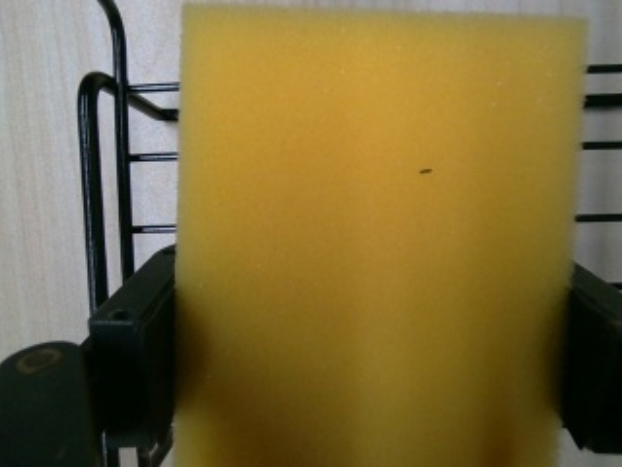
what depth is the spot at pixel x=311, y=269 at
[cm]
Around 7.5 centimetres.
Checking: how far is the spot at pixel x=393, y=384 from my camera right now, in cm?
The spot at pixel x=393, y=384 sits about 7.6 centimetres away.
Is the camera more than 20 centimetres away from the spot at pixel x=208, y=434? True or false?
False.
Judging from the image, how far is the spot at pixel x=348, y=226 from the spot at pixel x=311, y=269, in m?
It's about 0.010 metres.
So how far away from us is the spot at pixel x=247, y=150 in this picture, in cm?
Roughly 7.1 centimetres.
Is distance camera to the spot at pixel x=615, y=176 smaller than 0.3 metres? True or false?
True.
